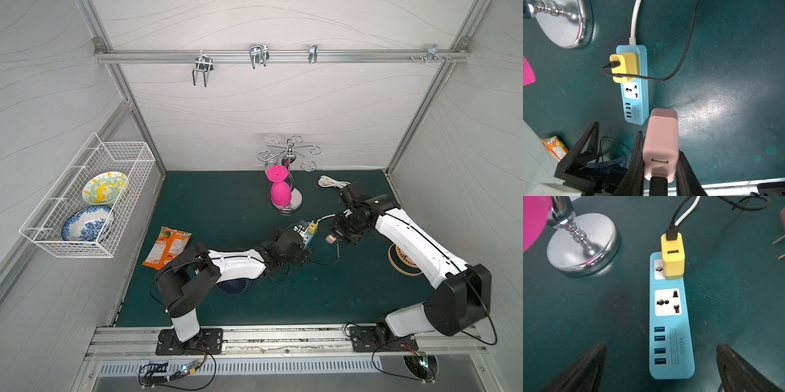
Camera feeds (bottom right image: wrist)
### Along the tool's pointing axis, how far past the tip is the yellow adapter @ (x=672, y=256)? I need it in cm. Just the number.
6.8

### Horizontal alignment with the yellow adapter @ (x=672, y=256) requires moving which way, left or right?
right

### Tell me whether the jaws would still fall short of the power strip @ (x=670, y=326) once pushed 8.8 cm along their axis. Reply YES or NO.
NO.

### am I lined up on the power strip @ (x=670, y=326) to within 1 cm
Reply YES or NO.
NO.

